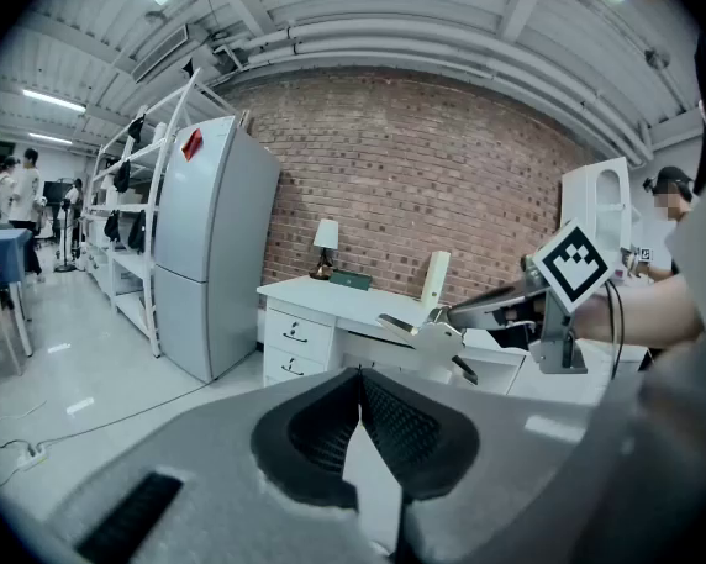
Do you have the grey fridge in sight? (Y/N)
Y
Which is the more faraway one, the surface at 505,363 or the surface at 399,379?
The surface at 505,363
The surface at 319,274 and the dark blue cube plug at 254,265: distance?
Not visible
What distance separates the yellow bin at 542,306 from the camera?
Not in this picture
